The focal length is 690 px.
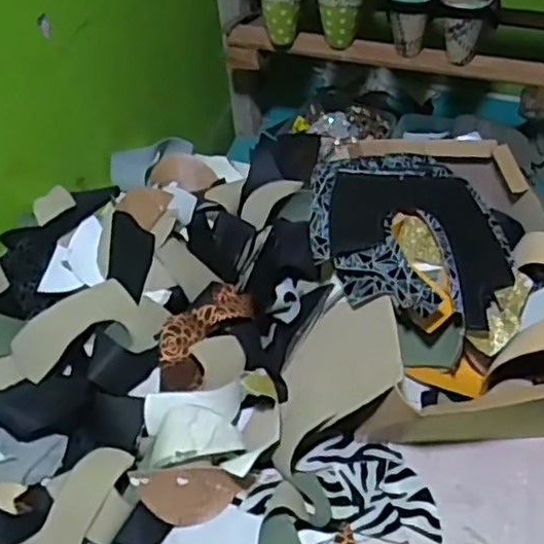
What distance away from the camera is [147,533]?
648 millimetres

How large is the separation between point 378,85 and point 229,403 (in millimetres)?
835

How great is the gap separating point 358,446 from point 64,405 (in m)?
0.29

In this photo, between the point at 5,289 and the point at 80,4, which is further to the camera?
the point at 80,4

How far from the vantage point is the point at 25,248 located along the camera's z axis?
749 mm

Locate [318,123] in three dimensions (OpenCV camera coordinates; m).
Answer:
(0.076, -0.245, 1.109)

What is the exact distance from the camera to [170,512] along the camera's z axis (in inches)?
25.72

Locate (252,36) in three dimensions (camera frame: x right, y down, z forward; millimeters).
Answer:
(-30, -357, 1013)

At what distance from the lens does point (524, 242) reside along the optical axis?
2.312ft

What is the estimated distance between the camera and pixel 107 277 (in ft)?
2.42

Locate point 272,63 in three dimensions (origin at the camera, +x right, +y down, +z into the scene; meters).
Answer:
(0.000, -0.398, 1.275)

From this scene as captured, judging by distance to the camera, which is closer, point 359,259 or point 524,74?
point 359,259

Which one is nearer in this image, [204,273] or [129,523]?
[129,523]

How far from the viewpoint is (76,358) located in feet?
2.41

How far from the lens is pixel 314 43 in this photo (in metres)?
0.97

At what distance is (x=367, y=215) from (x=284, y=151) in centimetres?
17.2

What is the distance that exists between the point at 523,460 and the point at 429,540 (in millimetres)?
126

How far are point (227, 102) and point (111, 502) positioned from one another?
74.4 centimetres

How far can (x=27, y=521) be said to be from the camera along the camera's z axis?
644 millimetres

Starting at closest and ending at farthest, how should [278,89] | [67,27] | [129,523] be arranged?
[129,523], [67,27], [278,89]

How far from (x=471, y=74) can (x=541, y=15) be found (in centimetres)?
22.1

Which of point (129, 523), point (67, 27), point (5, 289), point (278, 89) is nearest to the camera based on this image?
point (129, 523)

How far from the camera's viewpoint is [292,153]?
83.5 centimetres
